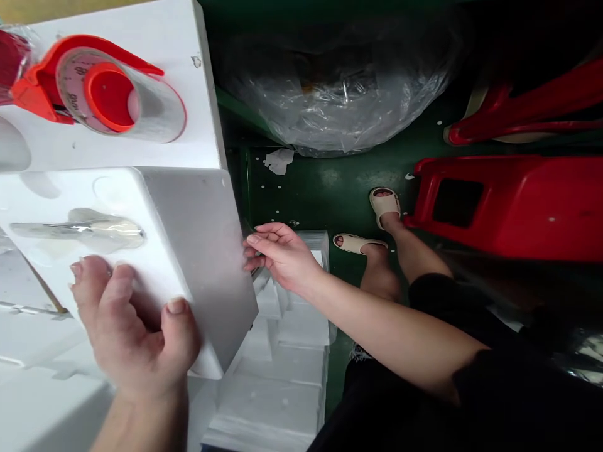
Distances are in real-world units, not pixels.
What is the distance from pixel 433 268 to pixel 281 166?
0.832 m

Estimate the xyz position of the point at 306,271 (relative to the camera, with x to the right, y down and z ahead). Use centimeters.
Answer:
(0.7, 7.9, 25.8)

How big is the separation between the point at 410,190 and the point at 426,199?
147 millimetres

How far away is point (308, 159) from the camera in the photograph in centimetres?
92.6

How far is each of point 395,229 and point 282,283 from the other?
0.685 metres

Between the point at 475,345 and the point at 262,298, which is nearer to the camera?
the point at 475,345

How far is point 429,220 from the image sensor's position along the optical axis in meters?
0.768

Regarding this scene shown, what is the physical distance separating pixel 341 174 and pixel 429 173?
35.7cm

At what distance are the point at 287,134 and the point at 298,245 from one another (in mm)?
443

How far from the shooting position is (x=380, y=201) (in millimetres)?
884

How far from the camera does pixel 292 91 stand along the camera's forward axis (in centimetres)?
39.9

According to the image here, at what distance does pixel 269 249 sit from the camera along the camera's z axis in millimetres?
258

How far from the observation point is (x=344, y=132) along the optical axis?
21.49 inches

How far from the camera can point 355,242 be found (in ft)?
3.263

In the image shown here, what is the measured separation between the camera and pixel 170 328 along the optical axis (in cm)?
16.6

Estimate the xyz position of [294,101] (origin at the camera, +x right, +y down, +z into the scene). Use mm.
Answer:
(-15, -349, 411)

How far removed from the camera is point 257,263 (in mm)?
302

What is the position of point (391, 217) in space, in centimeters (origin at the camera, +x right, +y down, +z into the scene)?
(39.3, -4.8, 85.4)

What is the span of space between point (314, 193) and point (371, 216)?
12.81 inches
